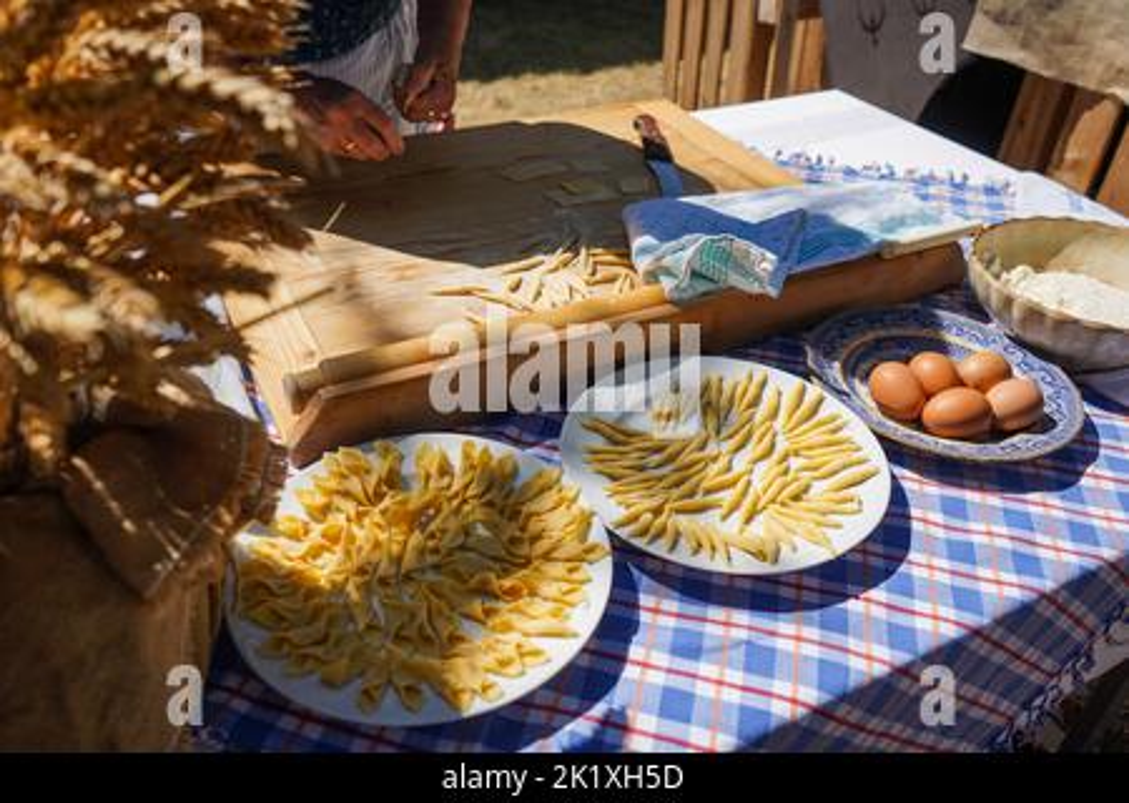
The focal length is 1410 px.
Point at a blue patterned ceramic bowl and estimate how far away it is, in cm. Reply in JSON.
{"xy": [954, 340], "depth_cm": 141.6}
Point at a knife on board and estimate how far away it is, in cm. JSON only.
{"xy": [658, 156], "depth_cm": 162.5}
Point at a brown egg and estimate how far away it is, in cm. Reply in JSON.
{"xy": [957, 415], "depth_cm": 126.6}
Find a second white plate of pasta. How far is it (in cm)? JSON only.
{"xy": [417, 580], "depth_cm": 111.4}
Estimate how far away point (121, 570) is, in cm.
92.4
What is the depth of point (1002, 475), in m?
1.28
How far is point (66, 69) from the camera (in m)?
0.83
